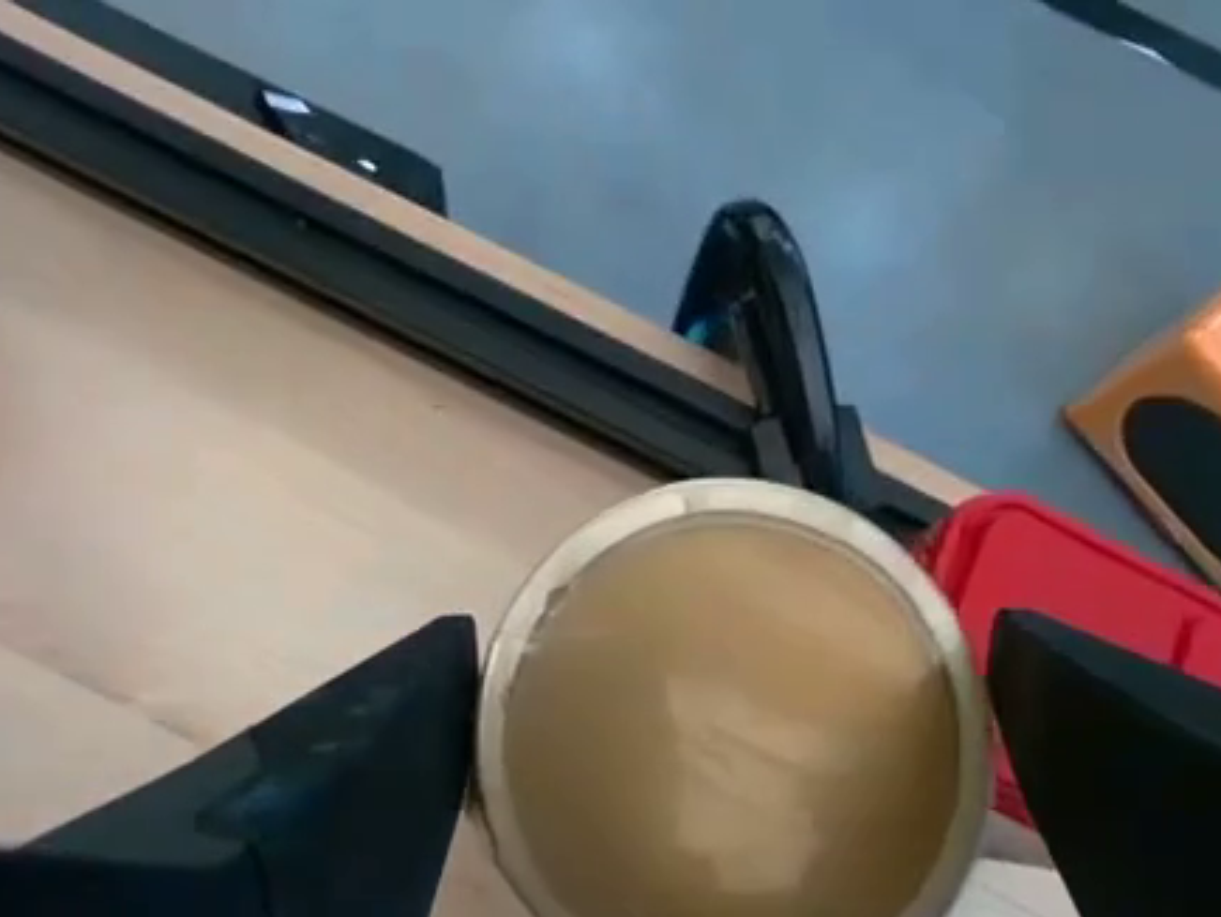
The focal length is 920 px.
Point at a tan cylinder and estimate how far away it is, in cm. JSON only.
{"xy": [735, 732], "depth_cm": 10.1}
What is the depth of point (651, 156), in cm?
124.9
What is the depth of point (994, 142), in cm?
133.8
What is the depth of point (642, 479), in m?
0.22
